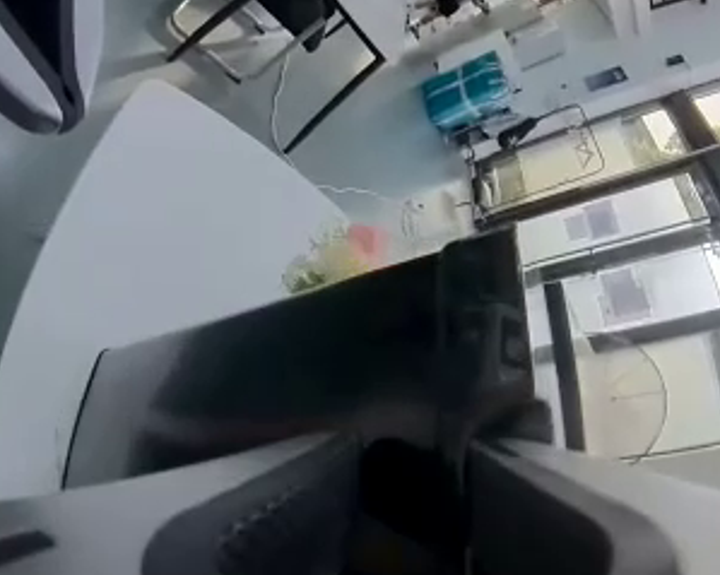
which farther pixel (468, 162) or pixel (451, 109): pixel (468, 162)
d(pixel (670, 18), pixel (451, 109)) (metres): 3.12
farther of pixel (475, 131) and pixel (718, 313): pixel (475, 131)
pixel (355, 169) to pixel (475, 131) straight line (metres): 2.44
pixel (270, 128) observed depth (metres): 1.78
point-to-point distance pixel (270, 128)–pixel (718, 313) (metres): 3.56
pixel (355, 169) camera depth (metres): 2.34
